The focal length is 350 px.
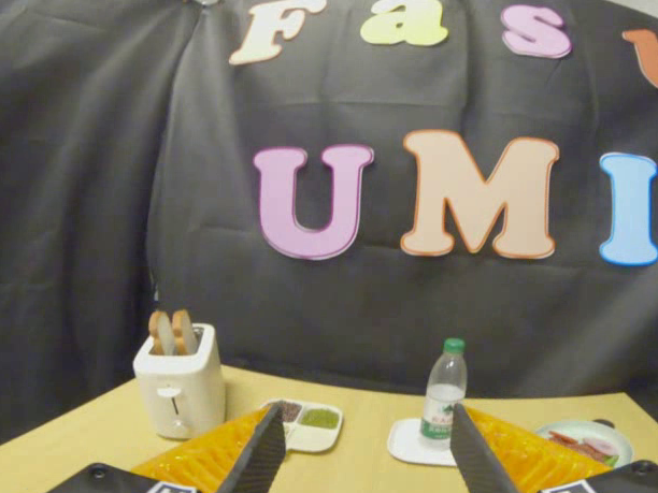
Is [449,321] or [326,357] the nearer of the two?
[449,321]

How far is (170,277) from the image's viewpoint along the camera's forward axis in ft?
3.151

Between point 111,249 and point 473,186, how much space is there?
98.8 centimetres

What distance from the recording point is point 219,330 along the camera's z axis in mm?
901

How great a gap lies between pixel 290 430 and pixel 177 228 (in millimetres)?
703

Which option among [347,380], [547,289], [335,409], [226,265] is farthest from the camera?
[226,265]

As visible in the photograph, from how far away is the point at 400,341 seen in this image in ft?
2.452

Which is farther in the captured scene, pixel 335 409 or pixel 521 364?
pixel 521 364

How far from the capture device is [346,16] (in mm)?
816

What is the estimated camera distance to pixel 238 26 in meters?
0.945

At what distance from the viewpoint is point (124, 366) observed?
2.987 feet

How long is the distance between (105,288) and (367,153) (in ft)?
2.768

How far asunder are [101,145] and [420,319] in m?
1.053

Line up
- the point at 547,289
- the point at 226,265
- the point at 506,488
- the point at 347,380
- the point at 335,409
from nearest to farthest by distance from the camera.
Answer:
the point at 506,488 < the point at 335,409 < the point at 547,289 < the point at 347,380 < the point at 226,265

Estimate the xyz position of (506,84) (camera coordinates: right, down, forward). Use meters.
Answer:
(0.401, -0.458, 0.678)

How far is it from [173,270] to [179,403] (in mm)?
567

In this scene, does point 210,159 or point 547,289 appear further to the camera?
point 210,159

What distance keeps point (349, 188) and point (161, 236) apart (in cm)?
58.8

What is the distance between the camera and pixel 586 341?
1.963 ft

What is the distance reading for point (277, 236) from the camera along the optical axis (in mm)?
847

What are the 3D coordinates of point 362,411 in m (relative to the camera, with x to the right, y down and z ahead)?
(0.055, 0.355, 0.592)

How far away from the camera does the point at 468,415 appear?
11.7cm

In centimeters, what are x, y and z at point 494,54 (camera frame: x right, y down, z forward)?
(38.3, -56.7, 68.5)
